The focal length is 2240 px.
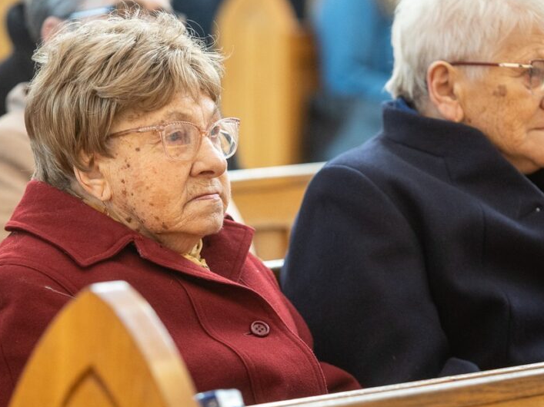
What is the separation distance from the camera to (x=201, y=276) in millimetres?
4338

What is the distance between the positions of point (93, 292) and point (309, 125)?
9.30 m

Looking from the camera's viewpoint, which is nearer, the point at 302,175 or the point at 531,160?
the point at 531,160

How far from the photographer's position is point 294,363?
4434 millimetres

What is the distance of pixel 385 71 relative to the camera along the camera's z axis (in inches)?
445

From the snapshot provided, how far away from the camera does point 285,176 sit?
7.22 metres

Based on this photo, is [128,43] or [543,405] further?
[128,43]

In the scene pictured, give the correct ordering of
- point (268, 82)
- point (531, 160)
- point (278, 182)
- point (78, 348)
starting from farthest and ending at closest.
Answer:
point (268, 82) → point (278, 182) → point (531, 160) → point (78, 348)

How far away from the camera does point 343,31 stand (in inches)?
442

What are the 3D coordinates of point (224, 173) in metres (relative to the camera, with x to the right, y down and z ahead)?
(-0.10, -0.06, 4.55)

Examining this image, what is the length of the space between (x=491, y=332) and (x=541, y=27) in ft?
2.58

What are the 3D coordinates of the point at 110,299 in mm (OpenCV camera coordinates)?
(-207, 123, 2862)

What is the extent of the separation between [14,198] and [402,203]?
1317 mm

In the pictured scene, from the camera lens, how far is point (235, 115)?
12359 mm

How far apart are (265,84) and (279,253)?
4.77 m

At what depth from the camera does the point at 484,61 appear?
211 inches

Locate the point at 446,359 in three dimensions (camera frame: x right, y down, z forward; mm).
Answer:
(389, 349, 4982)

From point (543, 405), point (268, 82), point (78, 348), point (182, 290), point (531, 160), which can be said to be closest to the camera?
point (78, 348)

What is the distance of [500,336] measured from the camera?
508cm

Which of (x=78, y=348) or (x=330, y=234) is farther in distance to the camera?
(x=330, y=234)

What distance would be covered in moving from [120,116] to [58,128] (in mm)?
136

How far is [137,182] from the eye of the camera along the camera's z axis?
436 centimetres

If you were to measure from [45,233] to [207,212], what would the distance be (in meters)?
0.34
